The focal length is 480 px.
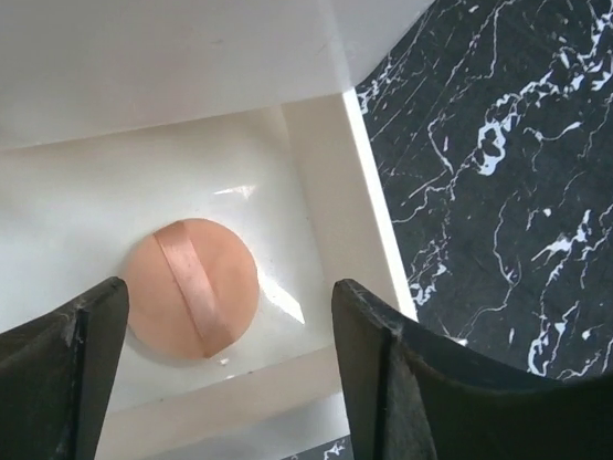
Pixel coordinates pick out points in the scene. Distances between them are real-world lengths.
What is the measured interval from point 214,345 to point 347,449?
15.5 centimetres

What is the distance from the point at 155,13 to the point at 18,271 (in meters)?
0.149

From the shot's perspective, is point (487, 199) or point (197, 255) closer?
point (197, 255)

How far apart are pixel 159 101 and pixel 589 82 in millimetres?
385

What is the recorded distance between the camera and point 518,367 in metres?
0.344

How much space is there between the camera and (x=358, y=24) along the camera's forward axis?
12.5cm

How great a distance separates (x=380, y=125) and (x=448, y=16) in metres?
0.108

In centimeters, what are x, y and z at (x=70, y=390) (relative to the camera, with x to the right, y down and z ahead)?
(-5.0, 3.4, 9.6)

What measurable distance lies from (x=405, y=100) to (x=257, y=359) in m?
0.222

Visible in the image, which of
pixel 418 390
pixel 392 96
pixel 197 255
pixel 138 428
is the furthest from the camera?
pixel 392 96

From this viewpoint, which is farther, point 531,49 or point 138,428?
point 531,49

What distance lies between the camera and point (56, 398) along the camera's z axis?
9.0cm

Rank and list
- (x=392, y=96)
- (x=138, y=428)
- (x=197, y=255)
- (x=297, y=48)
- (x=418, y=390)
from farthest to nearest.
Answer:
(x=392, y=96)
(x=197, y=255)
(x=138, y=428)
(x=297, y=48)
(x=418, y=390)

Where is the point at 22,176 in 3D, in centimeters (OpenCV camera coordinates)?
(-12.4, -2.4, 19.6)

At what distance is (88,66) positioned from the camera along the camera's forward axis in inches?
3.99

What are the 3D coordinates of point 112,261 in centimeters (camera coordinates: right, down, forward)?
(-8.6, 1.4, 20.3)

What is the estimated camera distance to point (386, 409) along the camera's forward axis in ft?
0.312

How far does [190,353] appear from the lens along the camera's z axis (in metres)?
0.192

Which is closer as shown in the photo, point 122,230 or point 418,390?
point 418,390

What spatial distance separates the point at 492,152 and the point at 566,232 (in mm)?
80

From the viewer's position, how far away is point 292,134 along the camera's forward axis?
0.228 m

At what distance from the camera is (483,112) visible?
14.51 inches

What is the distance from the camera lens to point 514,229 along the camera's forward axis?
0.360 metres
